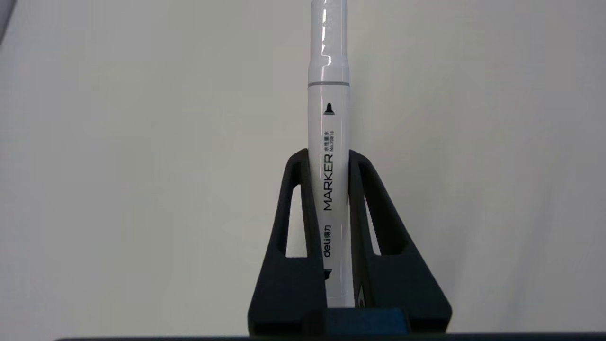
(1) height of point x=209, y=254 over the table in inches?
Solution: 0.0 inches
